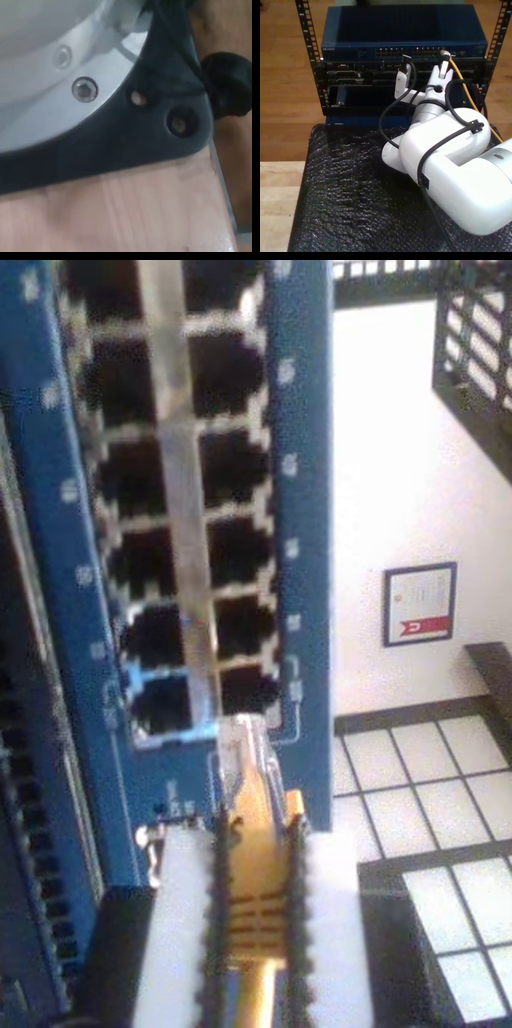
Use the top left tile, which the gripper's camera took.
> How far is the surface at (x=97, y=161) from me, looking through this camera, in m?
~0.189m
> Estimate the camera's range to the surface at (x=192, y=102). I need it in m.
~0.201m
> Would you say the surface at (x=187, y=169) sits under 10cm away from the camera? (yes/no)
No
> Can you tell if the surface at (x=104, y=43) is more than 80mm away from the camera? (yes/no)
Yes
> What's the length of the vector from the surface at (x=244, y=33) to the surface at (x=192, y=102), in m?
~1.059m
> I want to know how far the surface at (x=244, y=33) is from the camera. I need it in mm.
~1216mm
